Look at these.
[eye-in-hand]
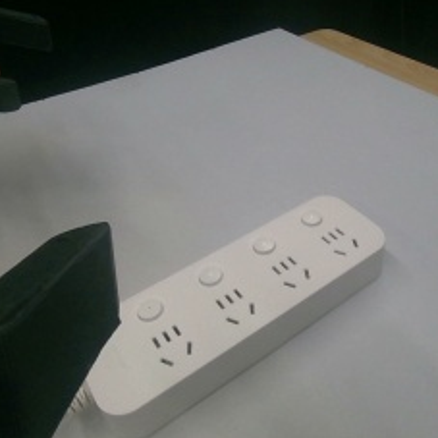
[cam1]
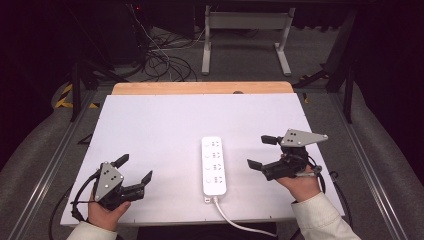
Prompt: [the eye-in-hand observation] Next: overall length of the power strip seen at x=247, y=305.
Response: About 0.205 metres

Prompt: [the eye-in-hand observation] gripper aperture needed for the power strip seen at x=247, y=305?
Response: About 0.074 metres

